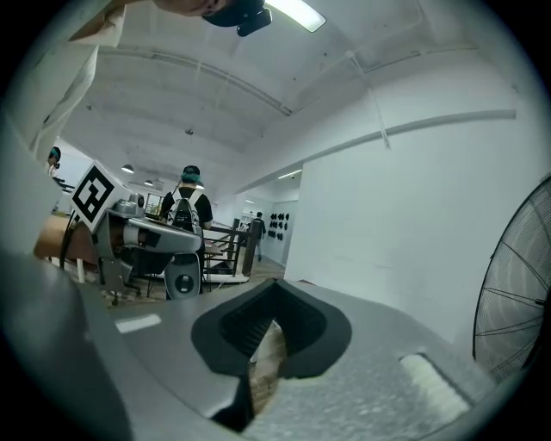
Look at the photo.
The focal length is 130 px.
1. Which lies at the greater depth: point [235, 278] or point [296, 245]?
point [235, 278]
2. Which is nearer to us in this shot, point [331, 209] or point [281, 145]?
point [331, 209]
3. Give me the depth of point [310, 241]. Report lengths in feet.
4.2
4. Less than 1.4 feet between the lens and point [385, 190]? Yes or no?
No.
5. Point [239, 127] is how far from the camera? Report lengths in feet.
9.4
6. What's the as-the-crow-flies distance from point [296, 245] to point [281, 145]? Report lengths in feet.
5.5
